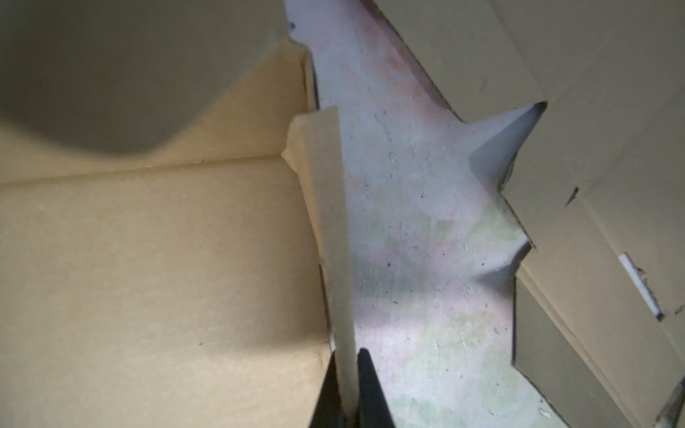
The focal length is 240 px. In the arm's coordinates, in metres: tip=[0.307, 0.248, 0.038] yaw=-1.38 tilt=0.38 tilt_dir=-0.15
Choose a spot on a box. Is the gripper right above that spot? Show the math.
Box: pixel (593, 192)
Going straight down, the gripper lands at: (338, 325)
Gap right in the image ≈ 0.144 m
Gap up in the image ≈ 0.063 m
Image right, in the arm's axes = (cos(yaw), sin(yaw)) = (cos(-1.38), sin(-1.38)) = (0.190, -0.982)
Image up, in the arm's axes = (-sin(yaw), cos(yaw)) = (0.982, 0.190)
Move = gap right * image right + gap up * image up = 0.144 * (0.190, -0.982) + 0.063 * (0.982, 0.190) = (0.089, -0.129) m
Target = tip + move = (0.307, 0.248) + (0.089, -0.129) = (0.396, 0.119) m
Length of the move = sqrt(0.089^2 + (-0.129)^2) = 0.157 m
Lined up (within 0.02 m)? 0.157 >= 0.02, so no
